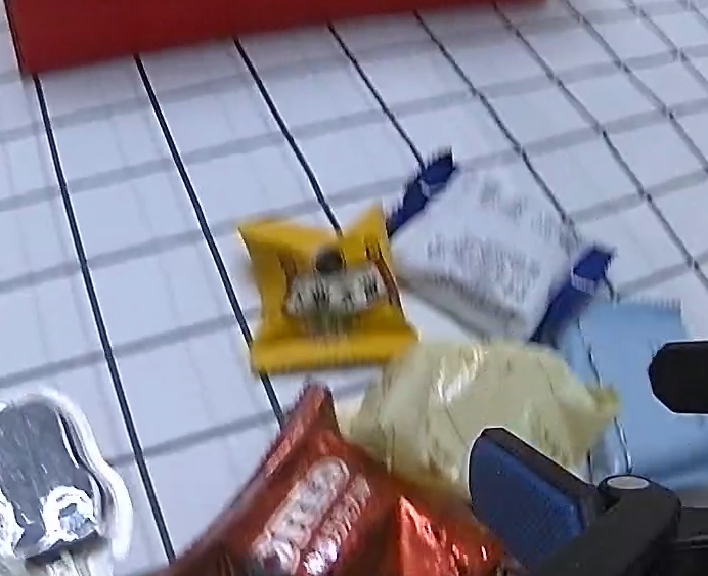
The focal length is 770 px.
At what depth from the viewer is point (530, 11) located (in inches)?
15.49

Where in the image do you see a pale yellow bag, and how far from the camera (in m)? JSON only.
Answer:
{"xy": [479, 402], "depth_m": 0.208}

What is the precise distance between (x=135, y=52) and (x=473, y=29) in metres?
0.171

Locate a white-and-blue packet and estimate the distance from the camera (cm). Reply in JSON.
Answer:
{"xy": [499, 254], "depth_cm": 27.8}

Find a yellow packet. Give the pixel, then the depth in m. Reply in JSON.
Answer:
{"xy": [325, 295], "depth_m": 0.252}

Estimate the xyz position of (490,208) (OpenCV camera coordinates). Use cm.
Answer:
(5.3, -3.0, 29.1)

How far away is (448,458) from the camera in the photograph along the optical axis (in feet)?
0.659

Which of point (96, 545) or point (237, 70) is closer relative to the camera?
point (96, 545)

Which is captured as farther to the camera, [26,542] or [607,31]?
[607,31]

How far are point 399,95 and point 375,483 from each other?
0.674ft

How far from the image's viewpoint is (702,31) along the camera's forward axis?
1.361ft

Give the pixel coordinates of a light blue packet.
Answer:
[643, 392]

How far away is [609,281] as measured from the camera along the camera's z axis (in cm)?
30.1

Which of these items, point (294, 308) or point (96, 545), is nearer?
point (96, 545)

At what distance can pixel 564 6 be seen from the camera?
40.2 centimetres

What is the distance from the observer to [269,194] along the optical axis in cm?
29.9

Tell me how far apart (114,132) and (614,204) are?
0.219m

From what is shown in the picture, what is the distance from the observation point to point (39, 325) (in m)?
0.253

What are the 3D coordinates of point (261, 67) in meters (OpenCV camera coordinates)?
(-0.041, -0.101, 0.340)

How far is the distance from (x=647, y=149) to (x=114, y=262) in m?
0.249

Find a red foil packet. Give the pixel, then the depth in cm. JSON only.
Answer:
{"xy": [336, 545], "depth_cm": 17.6}

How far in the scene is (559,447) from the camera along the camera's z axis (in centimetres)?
20.8
